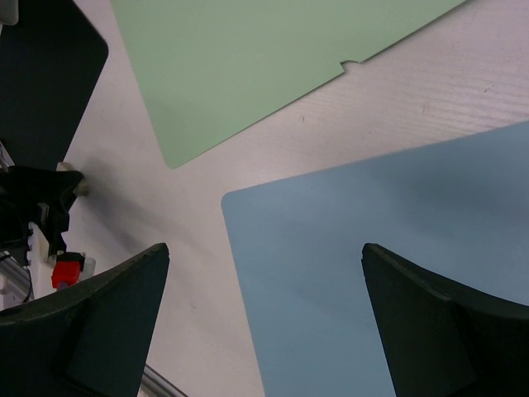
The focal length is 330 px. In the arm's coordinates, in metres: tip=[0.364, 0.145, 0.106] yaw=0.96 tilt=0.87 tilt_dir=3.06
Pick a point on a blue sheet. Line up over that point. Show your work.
Blue sheet: at (445, 204)
Spot straight below the gripper: (344, 215)
Gap right in the picture ≈ 0.068 m
Gap up in the picture ≈ 0.012 m
Picture right, in the arm's axes = (cos(yaw), sin(yaw)) = (cos(0.96), sin(0.96)) = (0.574, 0.819)
Picture up, in the arm's axes = (-sin(yaw), cos(yaw)) = (-0.819, 0.574)
Move = gap right * picture right + gap up * picture up = 0.068 * (0.574, 0.819) + 0.012 * (-0.819, 0.574) = (0.029, 0.063) m
Goal = tip + move = (0.364, 0.145) + (0.029, 0.063) = (0.393, 0.208) m
Distance to move = sqrt(0.029^2 + 0.063^2) = 0.069 m
Already lined up (within 0.02 m)? 0.069 >= 0.02, so no
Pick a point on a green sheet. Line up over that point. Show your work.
Green sheet: at (217, 64)
Spot straight below the gripper: (344, 215)
Gap right in the picture ≈ -0.116 m
Gap up in the picture ≈ 0.129 m
Picture right, in the arm's axes = (cos(yaw), sin(yaw)) = (cos(0.96), sin(0.96)) = (0.574, 0.819)
Picture up, in the arm's axes = (-sin(yaw), cos(yaw)) = (-0.819, 0.574)
Move = gap right * picture right + gap up * picture up = -0.116 * (0.574, 0.819) + 0.129 * (-0.819, 0.574) = (-0.172, -0.021) m
Goal = tip + move = (0.364, 0.145) + (-0.172, -0.021) = (0.192, 0.124) m
Distance to move = sqrt((-0.172)^2 + (-0.021)^2) = 0.173 m
Already lined up (within 0.02 m)? 0.173 >= 0.02, so no
